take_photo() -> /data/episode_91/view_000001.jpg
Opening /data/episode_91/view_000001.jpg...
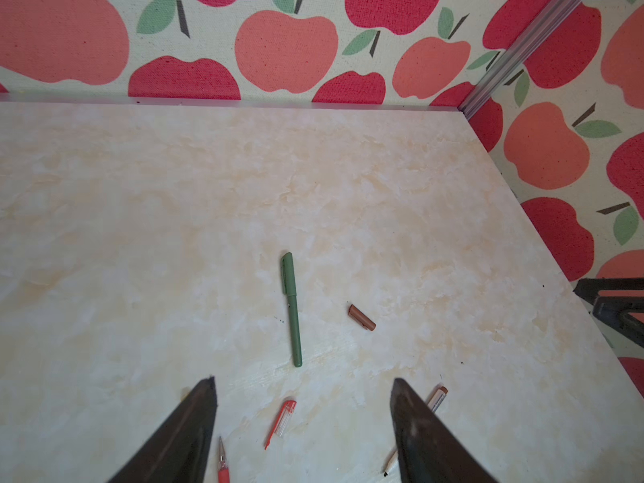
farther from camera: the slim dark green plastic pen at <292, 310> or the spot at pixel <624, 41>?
the spot at pixel <624, 41>

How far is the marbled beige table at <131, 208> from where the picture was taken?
13.3 inches

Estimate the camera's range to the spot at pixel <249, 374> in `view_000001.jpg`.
12.3 inches

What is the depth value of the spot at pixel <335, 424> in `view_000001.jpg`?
12.7 inches

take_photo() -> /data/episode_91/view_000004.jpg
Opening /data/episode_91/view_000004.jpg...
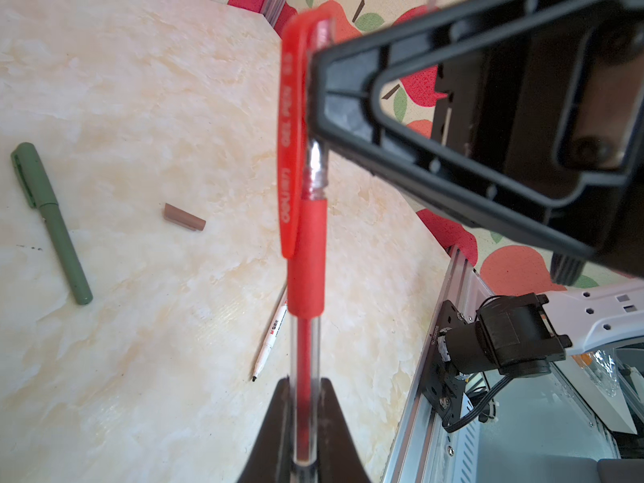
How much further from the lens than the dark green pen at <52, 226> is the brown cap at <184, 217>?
2.8 inches

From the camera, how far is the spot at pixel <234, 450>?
8.4 inches

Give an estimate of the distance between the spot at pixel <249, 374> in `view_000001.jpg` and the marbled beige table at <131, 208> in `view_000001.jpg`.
9.8 inches

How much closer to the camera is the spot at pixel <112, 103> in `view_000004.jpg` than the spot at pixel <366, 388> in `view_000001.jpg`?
2.7 inches

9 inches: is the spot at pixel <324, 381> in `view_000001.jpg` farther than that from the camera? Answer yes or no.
yes

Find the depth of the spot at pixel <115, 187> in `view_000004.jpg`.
9.7 inches

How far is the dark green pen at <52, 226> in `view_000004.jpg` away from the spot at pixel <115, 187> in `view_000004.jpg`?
2.5 inches

